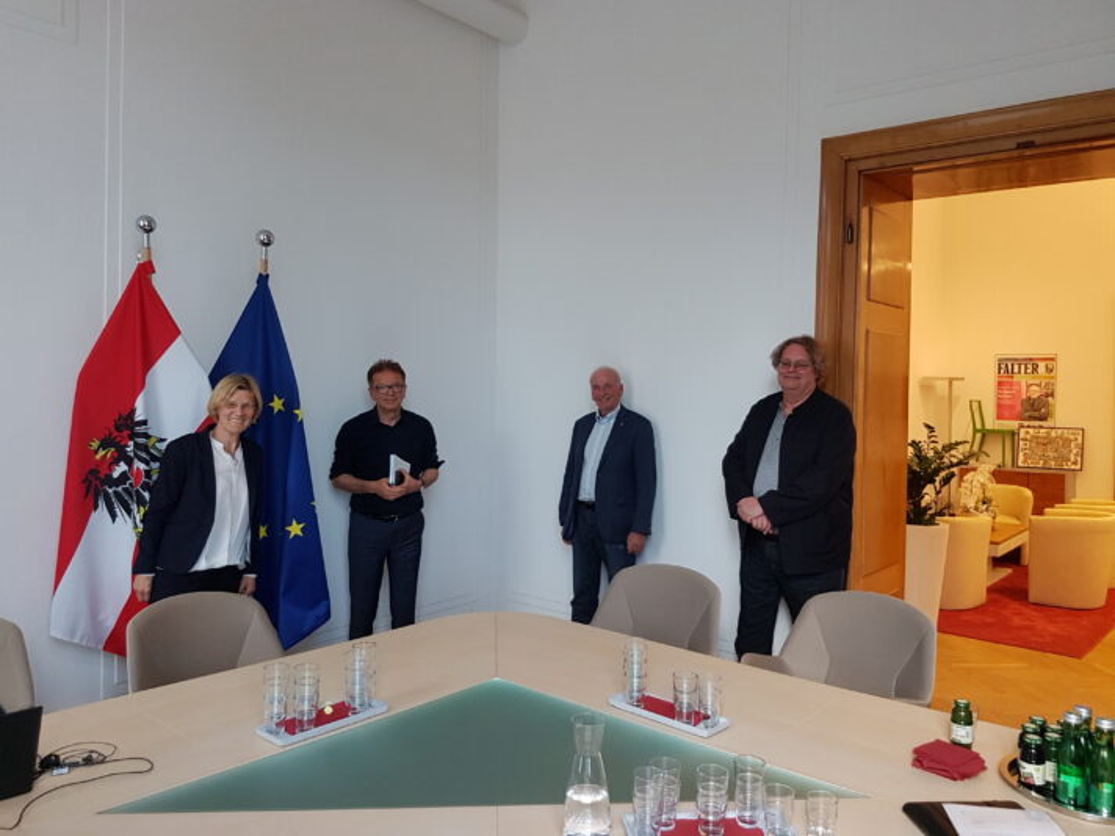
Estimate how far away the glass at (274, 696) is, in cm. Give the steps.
Edge pixels: (276, 662), (274, 731)
Actual size: about 18.3 cm
Size in the image = sqrt((276 - 274)^2 + (731 - 662)^2) = 69 px
Focal length: about 840 px
Depth = focal length * actual size / size in the image = 840 * 18.3 / 69 = 222.8 cm
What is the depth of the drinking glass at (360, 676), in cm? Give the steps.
Edge pixels: (363, 640), (358, 712)
Actual size: about 20.8 cm
Size in the image = sqrt((363 - 358)^2 + (712 - 640)^2) = 72 px
Depth = focal length * actual size / size in the image = 840 * 20.8 / 72 = 242.7 cm
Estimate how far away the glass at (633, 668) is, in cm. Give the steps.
Edge pixels: (634, 639), (634, 705)
Actual size: about 17.9 cm
Size in the image = 705 - 639 = 66 px
Depth = focal length * actual size / size in the image = 840 * 17.9 / 66 = 227.8 cm
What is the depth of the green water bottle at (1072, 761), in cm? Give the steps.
Edge pixels: (1074, 712), (1071, 809)
Actual size: about 22.3 cm
Size in the image = sqrt((1074 - 1071)^2 + (809 - 712)^2) = 97 px
Depth = focal length * actual size / size in the image = 840 * 22.3 / 97 = 193.1 cm
